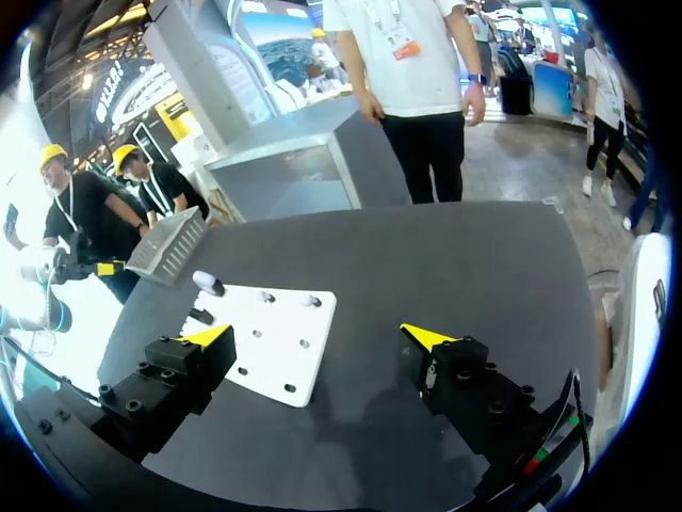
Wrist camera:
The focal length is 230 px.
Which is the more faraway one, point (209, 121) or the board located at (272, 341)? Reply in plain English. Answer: Seen from the camera, of point (209, 121) and the board located at (272, 341) the further one is point (209, 121).
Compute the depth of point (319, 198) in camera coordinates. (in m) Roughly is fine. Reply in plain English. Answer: Point (319, 198) has a depth from the camera of 1.3 m.
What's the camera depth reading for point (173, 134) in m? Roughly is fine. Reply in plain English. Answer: The estimated depth of point (173, 134) from the camera is 3.4 m.
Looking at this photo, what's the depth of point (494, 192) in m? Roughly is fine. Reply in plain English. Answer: Along the camera's viewing axis, point (494, 192) is 1.2 m out.
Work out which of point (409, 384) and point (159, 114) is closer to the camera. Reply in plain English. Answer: Comparing point (409, 384) and point (159, 114), the smaller distance from the camera belongs to point (409, 384).
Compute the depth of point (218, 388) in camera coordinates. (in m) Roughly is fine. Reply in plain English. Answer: The camera is separated from point (218, 388) by 0.3 m.
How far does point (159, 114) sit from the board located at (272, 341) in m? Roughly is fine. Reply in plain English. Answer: Measured in 3D, the distance from the board located at (272, 341) to point (159, 114) is 5.1 m.
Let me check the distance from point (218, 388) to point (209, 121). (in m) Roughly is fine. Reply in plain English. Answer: Between point (218, 388) and point (209, 121), the distance is 3.1 m.
